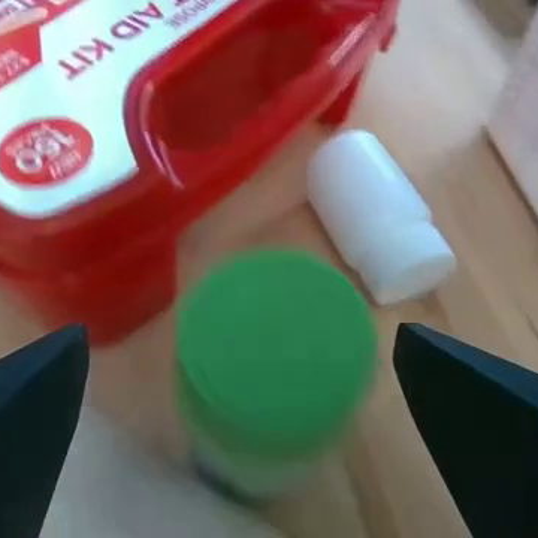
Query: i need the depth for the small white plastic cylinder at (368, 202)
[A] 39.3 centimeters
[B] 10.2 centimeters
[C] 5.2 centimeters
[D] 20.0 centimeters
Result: [D] 20.0 centimeters
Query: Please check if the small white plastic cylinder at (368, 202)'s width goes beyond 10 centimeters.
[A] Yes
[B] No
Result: [B] No
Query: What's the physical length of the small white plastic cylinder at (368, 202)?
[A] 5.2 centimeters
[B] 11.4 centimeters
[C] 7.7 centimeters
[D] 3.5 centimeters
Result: [C] 7.7 centimeters
